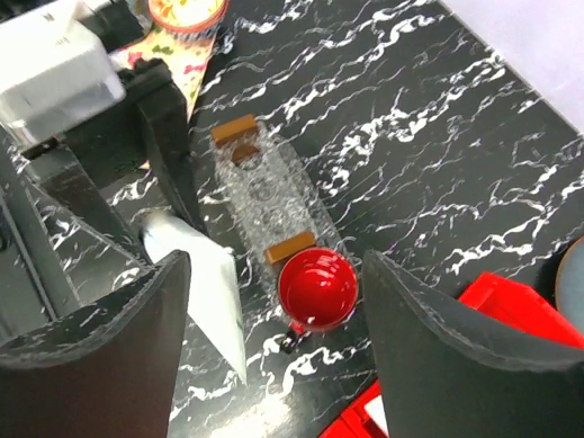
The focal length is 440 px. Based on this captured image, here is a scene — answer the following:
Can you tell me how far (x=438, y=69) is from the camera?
668mm

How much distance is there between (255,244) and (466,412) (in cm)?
45.7

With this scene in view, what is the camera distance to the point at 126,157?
0.857 feet

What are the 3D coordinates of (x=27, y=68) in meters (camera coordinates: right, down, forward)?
(-0.086, -0.049, 0.138)

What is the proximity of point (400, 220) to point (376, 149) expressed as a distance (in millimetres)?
109

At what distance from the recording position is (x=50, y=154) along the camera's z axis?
18.8 centimetres

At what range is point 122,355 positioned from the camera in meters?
0.084

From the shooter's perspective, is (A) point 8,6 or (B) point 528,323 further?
(B) point 528,323

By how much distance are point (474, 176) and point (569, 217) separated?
13.3 cm

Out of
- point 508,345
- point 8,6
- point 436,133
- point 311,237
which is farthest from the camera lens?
point 436,133

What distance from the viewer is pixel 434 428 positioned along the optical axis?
8.3 centimetres

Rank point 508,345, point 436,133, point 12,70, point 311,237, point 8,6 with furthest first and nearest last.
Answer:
point 436,133
point 311,237
point 8,6
point 12,70
point 508,345

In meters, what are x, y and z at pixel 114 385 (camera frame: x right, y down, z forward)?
(-0.033, 0.030, 0.080)

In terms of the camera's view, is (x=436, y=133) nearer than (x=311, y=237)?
No

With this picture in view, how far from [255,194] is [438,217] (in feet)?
0.813

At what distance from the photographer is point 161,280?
113mm

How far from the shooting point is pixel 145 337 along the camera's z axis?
9.8 cm

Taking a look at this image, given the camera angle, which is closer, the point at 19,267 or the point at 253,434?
the point at 253,434

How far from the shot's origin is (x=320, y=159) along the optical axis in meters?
0.624

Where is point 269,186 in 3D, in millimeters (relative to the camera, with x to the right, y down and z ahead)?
(-27, -40, 535)

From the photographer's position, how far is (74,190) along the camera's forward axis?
20.6 centimetres

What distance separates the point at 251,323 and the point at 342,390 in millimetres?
134

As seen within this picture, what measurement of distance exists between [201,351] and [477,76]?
0.558 meters
